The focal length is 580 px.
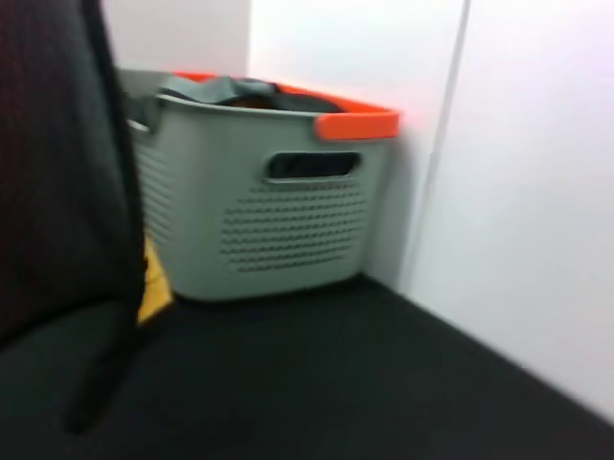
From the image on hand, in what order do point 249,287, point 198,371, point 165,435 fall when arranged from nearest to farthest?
1. point 165,435
2. point 198,371
3. point 249,287

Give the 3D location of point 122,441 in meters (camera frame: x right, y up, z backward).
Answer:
(-0.122, -0.134, -0.375)

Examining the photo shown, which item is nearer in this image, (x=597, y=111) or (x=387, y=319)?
(x=597, y=111)

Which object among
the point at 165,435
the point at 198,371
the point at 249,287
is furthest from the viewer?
the point at 249,287

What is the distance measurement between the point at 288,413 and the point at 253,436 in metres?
0.037

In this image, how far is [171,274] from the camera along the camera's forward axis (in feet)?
1.853

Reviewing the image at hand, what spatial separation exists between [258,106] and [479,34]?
22.9cm

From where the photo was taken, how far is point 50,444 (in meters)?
0.366

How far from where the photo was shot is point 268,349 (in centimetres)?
50.1

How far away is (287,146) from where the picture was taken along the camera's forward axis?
1.723 ft

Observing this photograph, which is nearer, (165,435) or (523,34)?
(165,435)

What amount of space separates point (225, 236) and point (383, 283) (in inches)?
8.85

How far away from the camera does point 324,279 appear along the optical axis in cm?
63.1

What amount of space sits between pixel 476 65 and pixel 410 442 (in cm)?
35.4

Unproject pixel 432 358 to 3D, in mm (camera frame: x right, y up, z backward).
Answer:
(108, -115, -529)

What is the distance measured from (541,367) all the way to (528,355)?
1.6cm

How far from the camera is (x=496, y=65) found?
1.789 ft

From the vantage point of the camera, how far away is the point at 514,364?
54.0cm

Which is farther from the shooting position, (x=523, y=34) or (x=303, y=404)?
(x=523, y=34)

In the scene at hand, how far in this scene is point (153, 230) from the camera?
574 millimetres

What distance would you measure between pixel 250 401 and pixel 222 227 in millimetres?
170

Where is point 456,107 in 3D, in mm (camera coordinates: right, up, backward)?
(143, 124, -583)

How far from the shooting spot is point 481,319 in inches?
22.67
